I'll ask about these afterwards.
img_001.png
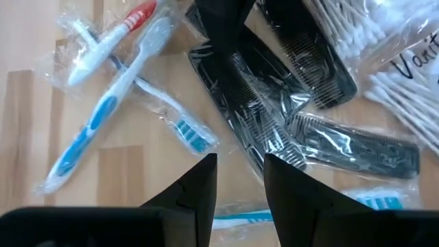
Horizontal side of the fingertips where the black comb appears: right
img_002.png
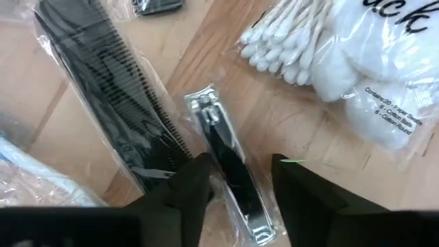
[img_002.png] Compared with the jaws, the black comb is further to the left in the image.
